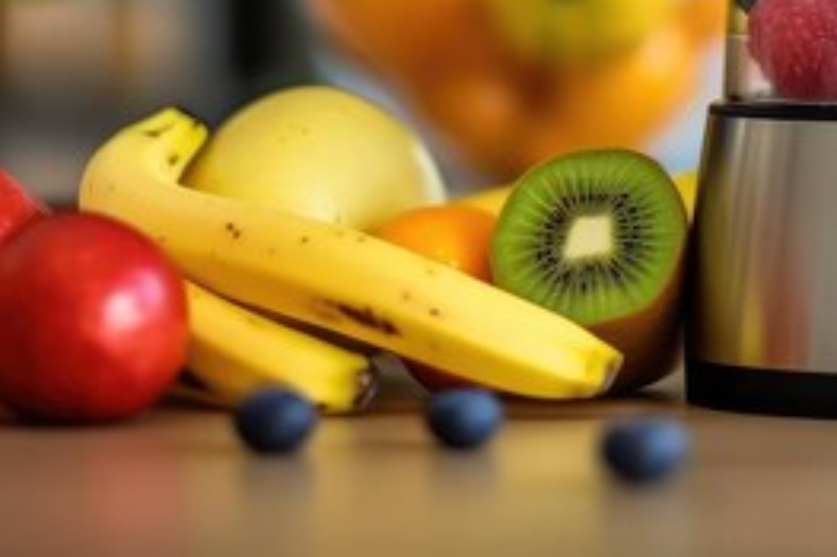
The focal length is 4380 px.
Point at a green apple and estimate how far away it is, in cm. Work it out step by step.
Location: (319, 157)
Edge pixels: (205, 148), (440, 173)
Size in pixels = sqrt((440 - 205)**2 + (173 - 148)**2) = 236 px
Actual size ~ 7.1 cm
Depth = focal length * actual size / size in pixels = 4380 * 7.1 / 236 = 131.8 cm
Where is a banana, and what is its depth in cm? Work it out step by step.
Location: (338, 275)
Edge pixels: (90, 167), (606, 383)
Size in pixels = sqrt((606 - 90)**2 + (383 - 167)**2) = 559 px
Actual size ~ 15.0 cm
Depth = focal length * actual size / size in pixels = 4380 * 15.0 / 559 = 117.5 cm
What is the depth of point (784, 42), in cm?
121.6
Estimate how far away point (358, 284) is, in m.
1.170
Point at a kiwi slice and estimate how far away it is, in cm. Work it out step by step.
Location: (599, 253)
Edge pixels: (545, 160), (669, 370)
Size in pixels = sqrt((669 - 545)**2 + (370 - 160)**2) = 244 px
Actual size ~ 6.8 cm
Depth = focal length * actual size / size in pixels = 4380 * 6.8 / 244 = 122.1 cm
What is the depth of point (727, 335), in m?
1.204
